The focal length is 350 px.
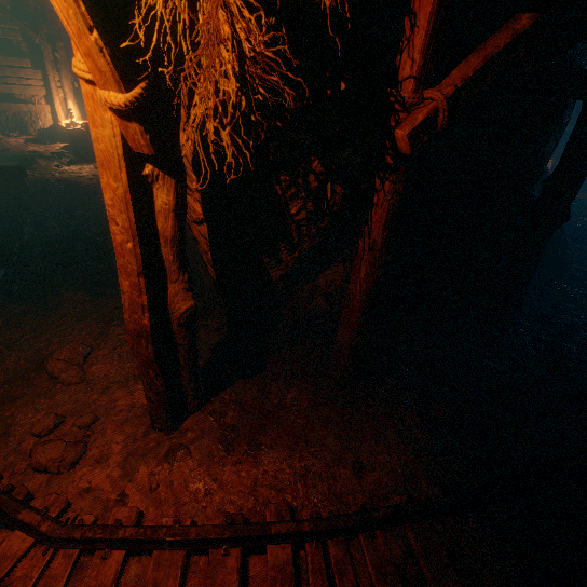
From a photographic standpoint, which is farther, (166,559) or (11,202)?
(11,202)

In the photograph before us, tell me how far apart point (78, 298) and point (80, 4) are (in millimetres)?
4393

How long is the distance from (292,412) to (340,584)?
157 centimetres

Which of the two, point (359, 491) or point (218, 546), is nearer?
point (218, 546)

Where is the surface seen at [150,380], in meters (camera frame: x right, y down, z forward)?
(-1.21, 0.74, 2.95)

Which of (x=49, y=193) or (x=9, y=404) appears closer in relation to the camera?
(x=9, y=404)

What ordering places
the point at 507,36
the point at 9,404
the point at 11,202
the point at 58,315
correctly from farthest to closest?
the point at 11,202 → the point at 58,315 → the point at 9,404 → the point at 507,36

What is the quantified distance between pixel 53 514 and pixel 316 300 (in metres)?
3.21

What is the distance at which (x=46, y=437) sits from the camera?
3.31 metres

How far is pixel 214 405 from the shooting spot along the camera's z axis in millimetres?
3623

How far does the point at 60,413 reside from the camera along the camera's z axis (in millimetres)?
3484

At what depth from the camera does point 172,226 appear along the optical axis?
234cm

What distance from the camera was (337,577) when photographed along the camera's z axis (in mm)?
2457

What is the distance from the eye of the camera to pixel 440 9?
6.90 feet

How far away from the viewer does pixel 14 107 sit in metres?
12.0

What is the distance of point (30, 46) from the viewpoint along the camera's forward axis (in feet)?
38.1

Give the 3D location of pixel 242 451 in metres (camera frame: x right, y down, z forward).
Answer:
(-0.49, 1.53, 3.33)

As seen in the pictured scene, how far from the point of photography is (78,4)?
1.41m

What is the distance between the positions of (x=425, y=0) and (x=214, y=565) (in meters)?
3.97

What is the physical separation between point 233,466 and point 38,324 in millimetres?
3298

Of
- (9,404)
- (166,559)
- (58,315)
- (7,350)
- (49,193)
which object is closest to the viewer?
(166,559)

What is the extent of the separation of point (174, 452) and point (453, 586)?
2.46 meters

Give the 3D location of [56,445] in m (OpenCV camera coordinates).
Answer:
(-2.08, 1.34, 3.08)
